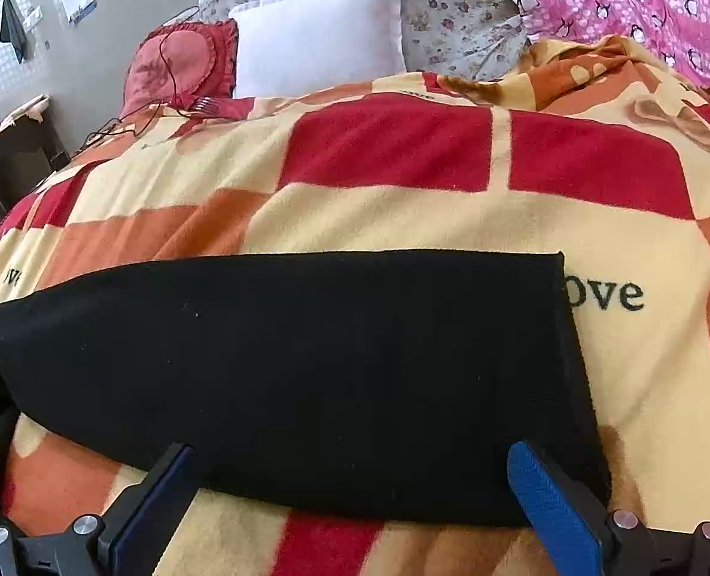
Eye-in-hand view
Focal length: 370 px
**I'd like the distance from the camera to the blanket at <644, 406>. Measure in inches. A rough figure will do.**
4

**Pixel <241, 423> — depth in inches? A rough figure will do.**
5

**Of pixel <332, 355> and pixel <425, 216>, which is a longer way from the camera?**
pixel <425, 216>

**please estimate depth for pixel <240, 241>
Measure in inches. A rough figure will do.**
8

